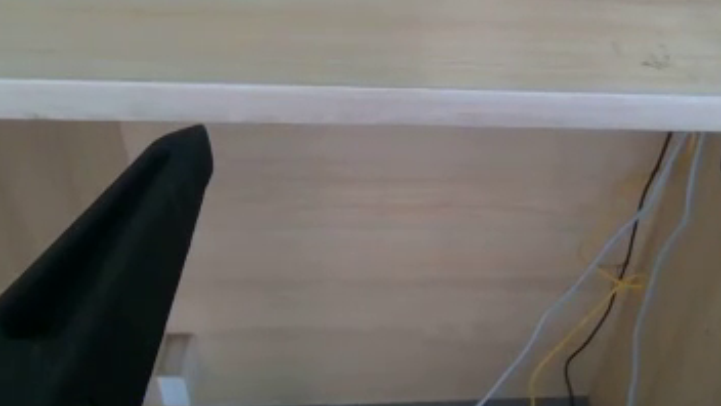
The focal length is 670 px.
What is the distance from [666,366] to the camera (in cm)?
92.1

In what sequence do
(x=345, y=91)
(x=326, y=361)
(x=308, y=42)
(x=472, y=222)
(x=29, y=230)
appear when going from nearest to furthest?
(x=345, y=91)
(x=308, y=42)
(x=29, y=230)
(x=472, y=222)
(x=326, y=361)

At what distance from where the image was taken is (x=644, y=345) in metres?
0.98

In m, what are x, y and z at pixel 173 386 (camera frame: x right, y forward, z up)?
(-0.297, 1.113, -0.295)

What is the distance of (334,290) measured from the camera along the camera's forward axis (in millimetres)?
1047

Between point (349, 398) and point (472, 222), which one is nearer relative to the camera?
point (472, 222)

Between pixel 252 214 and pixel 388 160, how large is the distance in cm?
20.7

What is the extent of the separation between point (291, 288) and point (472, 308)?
11.40 inches

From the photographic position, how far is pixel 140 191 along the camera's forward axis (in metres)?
0.11

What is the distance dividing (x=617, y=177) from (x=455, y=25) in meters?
0.63

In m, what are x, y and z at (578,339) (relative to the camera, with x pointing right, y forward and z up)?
(0.368, 1.098, -0.231)

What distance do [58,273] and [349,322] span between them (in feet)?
3.36

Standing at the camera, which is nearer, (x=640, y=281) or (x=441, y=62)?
(x=441, y=62)

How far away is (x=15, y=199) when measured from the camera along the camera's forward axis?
584mm

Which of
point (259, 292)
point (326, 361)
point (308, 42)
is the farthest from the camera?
point (326, 361)

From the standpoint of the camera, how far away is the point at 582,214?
3.066 ft

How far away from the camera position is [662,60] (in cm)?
31.2

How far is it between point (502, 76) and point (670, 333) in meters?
0.75

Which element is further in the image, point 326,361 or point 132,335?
point 326,361

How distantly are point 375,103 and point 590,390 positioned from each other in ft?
3.44

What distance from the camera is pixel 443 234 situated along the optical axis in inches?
37.89

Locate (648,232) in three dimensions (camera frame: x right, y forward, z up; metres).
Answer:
(0.415, 0.925, -0.045)

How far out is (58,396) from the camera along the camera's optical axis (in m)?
0.08
